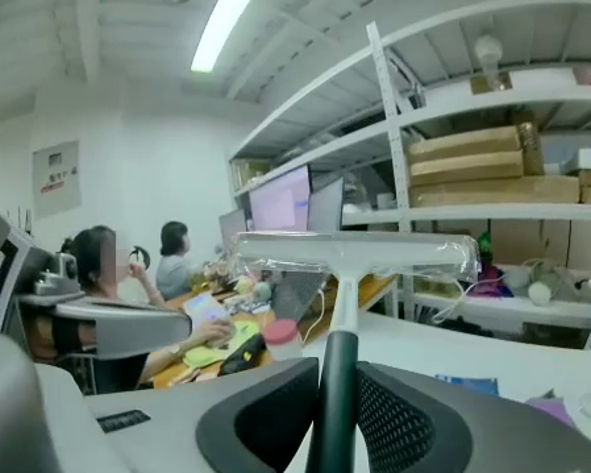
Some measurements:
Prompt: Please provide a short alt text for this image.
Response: A gripper holds a wiping tool in a workroom with metal shelving and people seated at desks.

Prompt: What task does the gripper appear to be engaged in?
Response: The gripper appears to be holding up a squeegee-like tool by its handle, possibly in order to move it or wipe a surface.

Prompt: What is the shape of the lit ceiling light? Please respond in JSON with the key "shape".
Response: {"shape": "long rectangle"}

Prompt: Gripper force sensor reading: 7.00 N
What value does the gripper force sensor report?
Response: The gripper force sensor reports 7.00 N.

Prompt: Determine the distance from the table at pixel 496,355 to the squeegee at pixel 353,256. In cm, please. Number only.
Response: 44.2

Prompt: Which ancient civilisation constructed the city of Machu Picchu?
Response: The Inca civilisation

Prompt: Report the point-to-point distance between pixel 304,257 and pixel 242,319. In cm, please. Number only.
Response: 62.6

